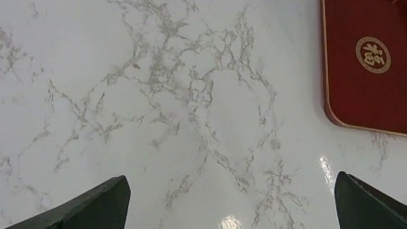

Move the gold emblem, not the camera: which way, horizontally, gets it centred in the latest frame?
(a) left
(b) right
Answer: a
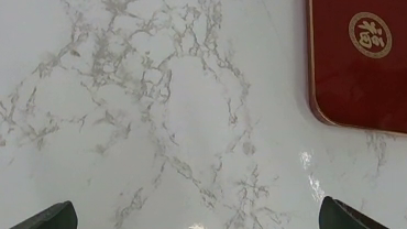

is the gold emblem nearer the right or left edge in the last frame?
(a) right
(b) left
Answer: a
